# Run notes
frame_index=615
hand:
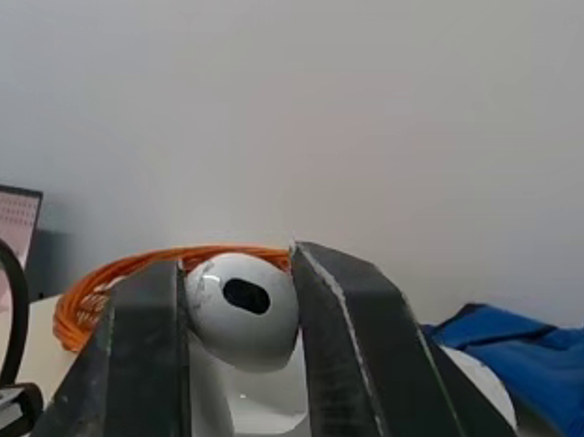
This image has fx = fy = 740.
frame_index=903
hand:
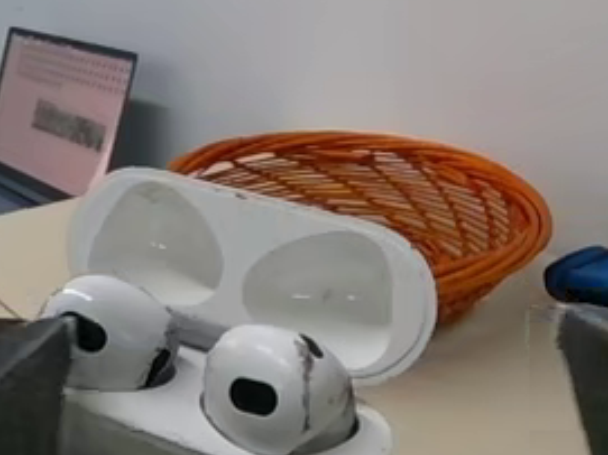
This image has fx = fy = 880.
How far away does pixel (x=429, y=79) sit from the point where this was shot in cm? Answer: 75.1
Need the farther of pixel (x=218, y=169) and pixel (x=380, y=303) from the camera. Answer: pixel (x=218, y=169)
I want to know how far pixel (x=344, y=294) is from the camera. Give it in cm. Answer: 13.9
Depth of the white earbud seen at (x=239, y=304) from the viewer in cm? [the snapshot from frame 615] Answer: 9.7
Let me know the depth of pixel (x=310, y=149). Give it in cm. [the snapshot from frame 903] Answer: 72.6
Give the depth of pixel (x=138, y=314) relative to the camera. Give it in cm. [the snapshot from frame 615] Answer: 7.8
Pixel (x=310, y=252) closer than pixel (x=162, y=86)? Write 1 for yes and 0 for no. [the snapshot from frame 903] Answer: 1
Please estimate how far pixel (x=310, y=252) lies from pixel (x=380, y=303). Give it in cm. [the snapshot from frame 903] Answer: 1.4
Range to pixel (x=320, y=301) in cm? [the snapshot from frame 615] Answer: 8.8
